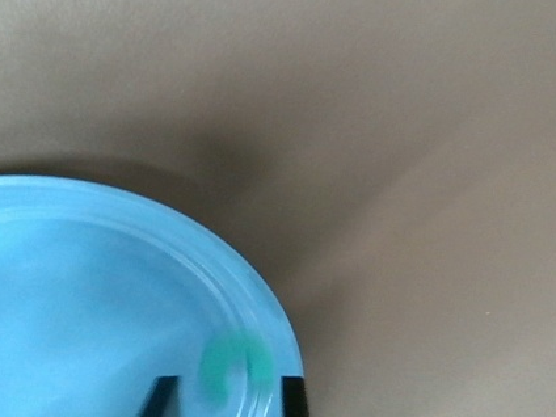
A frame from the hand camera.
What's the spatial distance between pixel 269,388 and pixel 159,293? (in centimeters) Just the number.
6.4

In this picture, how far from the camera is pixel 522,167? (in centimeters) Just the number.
23.4

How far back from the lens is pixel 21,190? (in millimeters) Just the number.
158

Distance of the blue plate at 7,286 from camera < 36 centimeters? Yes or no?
yes

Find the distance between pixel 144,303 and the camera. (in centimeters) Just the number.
19.5

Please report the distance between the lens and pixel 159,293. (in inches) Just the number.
7.7

